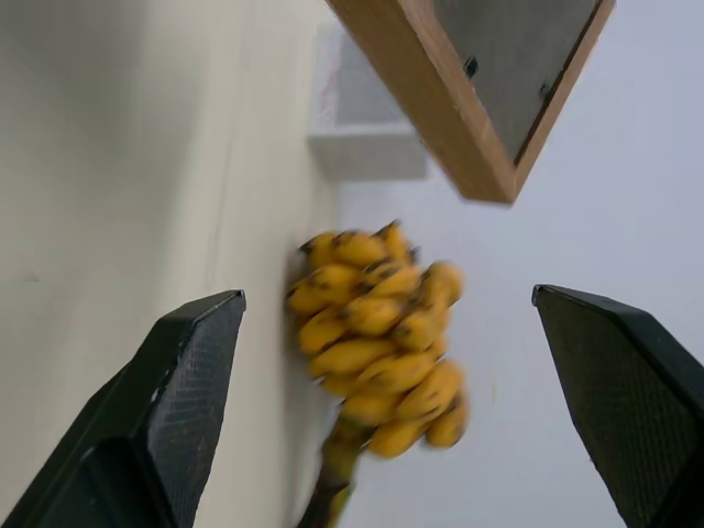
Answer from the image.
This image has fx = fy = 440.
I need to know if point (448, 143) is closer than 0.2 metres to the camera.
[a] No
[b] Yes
[b] Yes

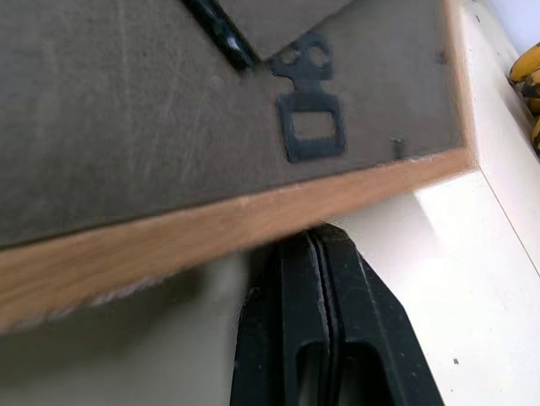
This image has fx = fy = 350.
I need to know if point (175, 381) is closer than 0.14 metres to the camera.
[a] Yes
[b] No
[a] Yes

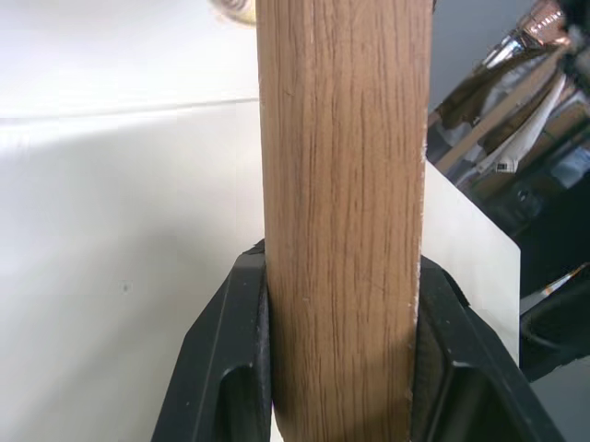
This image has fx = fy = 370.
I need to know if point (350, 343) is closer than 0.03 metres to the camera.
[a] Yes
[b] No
[b] No

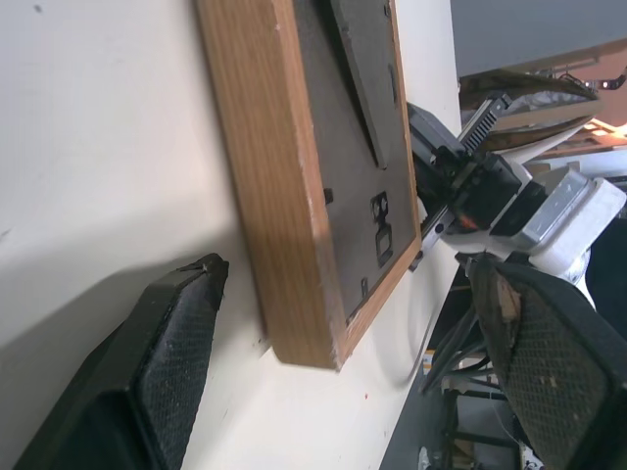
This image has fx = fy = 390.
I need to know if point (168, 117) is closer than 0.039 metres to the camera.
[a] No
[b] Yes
[a] No

